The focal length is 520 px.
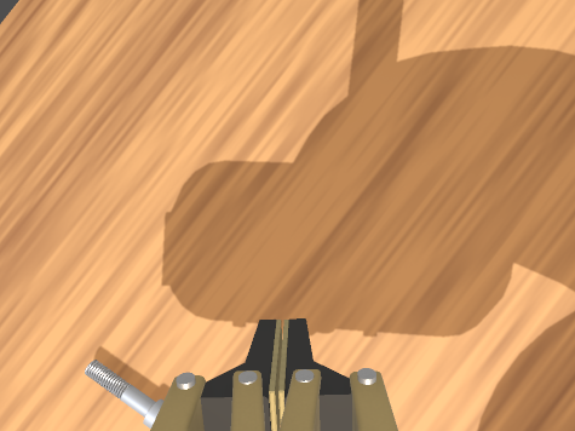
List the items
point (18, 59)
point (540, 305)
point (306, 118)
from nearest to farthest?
point (540, 305) < point (306, 118) < point (18, 59)

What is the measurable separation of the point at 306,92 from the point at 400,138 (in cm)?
3.7

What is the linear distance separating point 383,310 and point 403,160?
0.05 m

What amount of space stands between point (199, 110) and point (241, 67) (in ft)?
0.07

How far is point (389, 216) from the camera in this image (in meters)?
0.18

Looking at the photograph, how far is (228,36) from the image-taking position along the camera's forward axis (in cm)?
19.6

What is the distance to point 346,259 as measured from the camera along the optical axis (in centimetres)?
17.7

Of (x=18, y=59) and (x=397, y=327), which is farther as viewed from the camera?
(x=18, y=59)

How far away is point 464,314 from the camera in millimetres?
168

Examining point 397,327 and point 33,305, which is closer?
point 397,327

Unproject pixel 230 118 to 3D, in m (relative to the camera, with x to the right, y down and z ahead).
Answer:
(-0.021, -0.036, 0.191)

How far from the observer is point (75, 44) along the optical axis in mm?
207

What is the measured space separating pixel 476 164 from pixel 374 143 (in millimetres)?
35

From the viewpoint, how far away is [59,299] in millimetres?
193

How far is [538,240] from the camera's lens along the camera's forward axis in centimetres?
16.7

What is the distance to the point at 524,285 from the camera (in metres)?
0.17

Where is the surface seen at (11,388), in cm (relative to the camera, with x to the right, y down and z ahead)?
(-9.9, 6.2, 19.2)

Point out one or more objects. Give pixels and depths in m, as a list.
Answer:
- bolt (125, 391): 0.176 m
